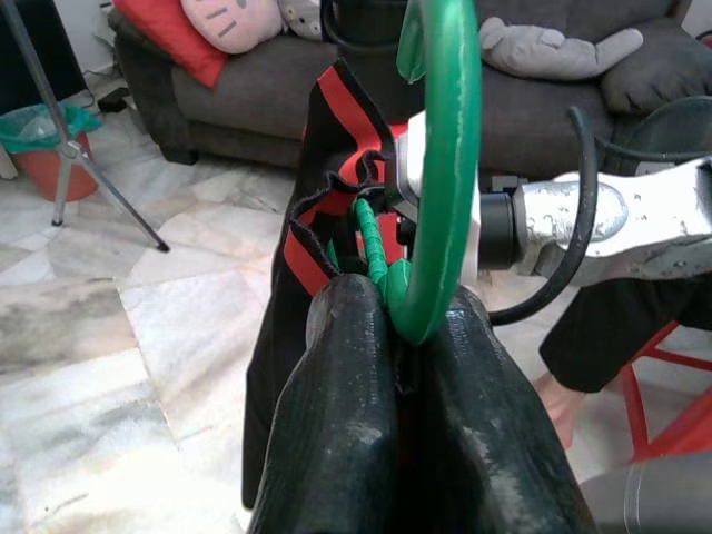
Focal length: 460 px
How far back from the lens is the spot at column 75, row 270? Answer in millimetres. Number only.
1223
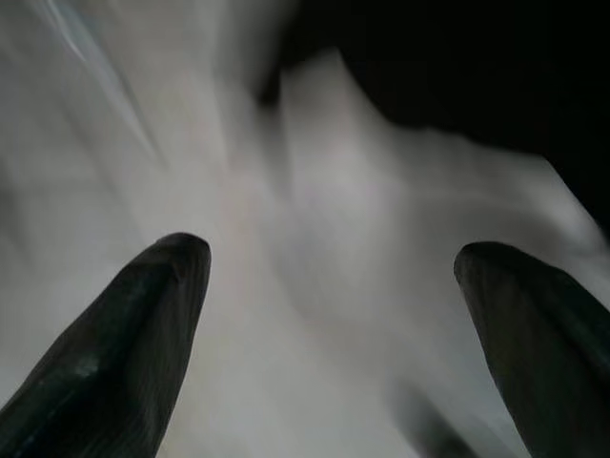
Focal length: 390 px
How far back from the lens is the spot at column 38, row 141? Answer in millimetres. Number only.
842
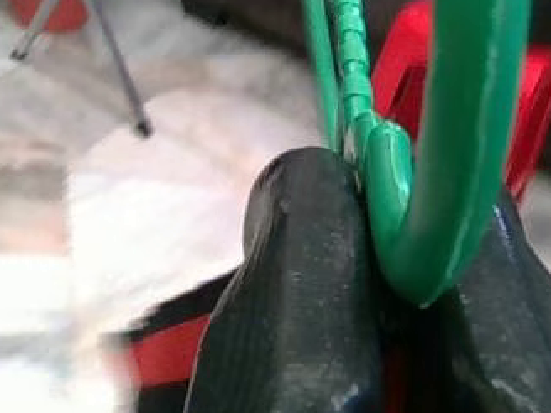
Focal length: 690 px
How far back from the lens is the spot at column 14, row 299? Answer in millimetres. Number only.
1058
